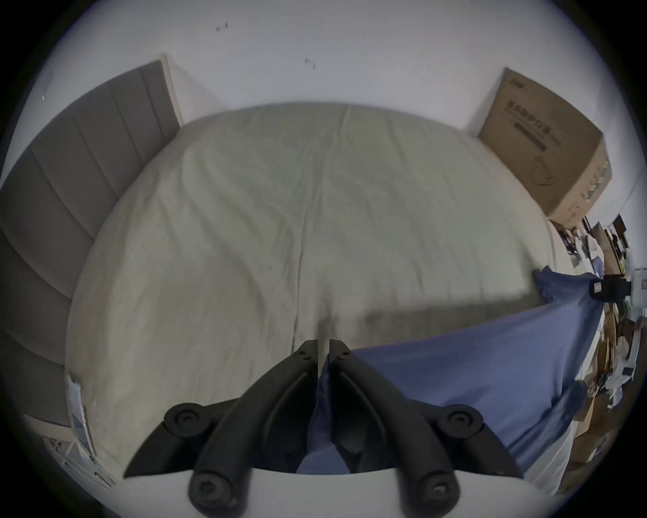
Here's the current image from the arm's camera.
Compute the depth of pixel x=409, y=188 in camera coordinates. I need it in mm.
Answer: 318 millimeters
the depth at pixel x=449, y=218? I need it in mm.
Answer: 287 millimeters
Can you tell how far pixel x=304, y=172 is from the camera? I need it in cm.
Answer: 32.1 centimeters
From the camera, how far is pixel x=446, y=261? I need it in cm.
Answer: 24.3 centimeters
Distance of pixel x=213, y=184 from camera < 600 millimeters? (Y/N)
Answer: Y
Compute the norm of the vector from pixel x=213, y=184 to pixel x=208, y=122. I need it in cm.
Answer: 49.2 centimeters
